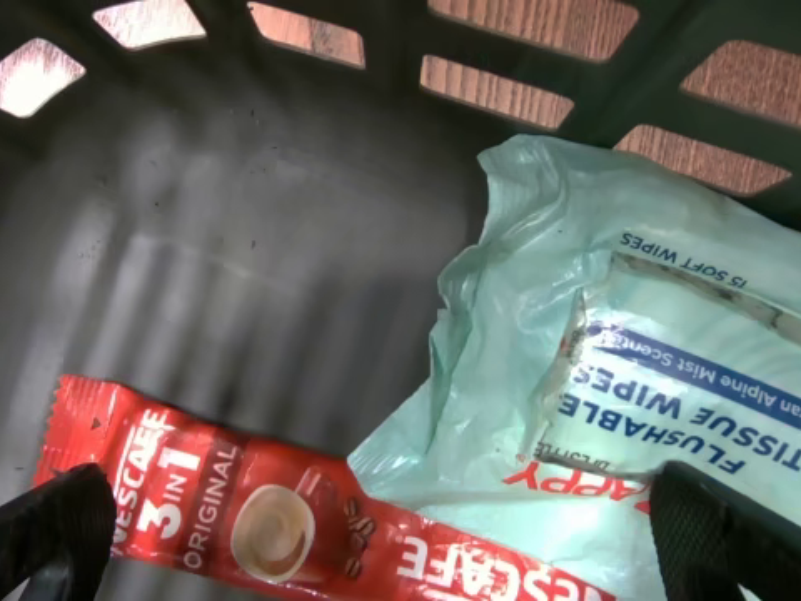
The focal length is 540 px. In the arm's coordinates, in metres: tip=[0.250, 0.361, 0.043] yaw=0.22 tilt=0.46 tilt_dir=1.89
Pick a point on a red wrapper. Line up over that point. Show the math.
Red wrapper: pixel (247, 511)
Spot straight below the gripper: (381, 482)
Error right in the image ≈ -0.029 m
Error up in the image ≈ -0.012 m
Image right, in the arm's axes = (cos(yaw), sin(yaw)) = (cos(0.22), sin(0.22)) = (0.976, 0.218)
Image up, in the arm's axes = (-sin(yaw), cos(yaw)) = (-0.218, 0.976)
Move = error right × image right + error up × image up = -0.029 × (0.976, 0.218) + (-0.012) × (-0.218, 0.976) = (-0.026, -0.018) m
Target = tip + move = (0.250, 0.361) + (-0.026, -0.018) = (0.224, 0.343) m
Distance to move = √((-0.026)² + (-0.018)²) = 0.032 m
Lined up already (within 0.02 m)? 0.032 ≥ 0.02, so no
